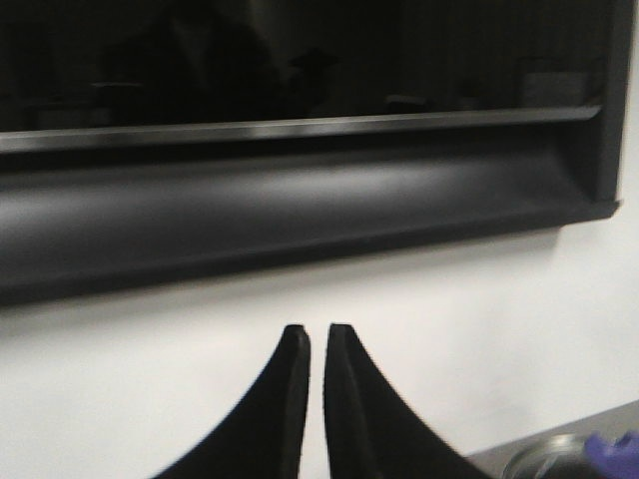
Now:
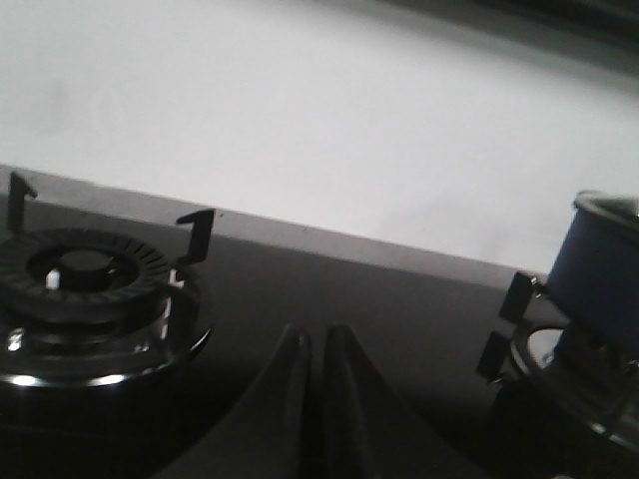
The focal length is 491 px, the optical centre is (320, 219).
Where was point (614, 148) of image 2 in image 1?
[505, 313]
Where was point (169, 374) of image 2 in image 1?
out of view
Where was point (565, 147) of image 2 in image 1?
[461, 332]
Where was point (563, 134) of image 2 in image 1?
[454, 322]
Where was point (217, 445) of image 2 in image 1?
on the gripper
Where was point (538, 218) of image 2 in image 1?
[465, 404]
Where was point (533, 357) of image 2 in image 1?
out of view
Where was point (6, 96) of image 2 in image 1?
out of view
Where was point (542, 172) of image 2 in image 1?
[450, 363]
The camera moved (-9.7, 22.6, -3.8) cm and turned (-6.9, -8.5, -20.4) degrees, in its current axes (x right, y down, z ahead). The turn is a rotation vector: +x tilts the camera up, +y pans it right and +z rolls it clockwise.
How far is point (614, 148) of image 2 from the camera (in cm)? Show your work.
In image 1: (505, 313)
Lens distortion: small
Without the rotation = (505, 313) rotated by (6.9, 8.5, 20.4) degrees = (549, 332)
Parallax in y = 332 - 148 = 184 px
Pixels from centre = 332 - 219 = 113 px
Depth = (focal length * move down - pixels from centre * move ahead) / parallax = (491 * 22.6 - 113 * (-3.8)) / 184 = (11096.6 - (-429.4)) / 184 = 11526 / 184 = 62.6 cm
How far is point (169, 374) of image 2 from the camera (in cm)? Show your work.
In image 1: out of view, so can't triangulate
Depth: about 30.0 cm
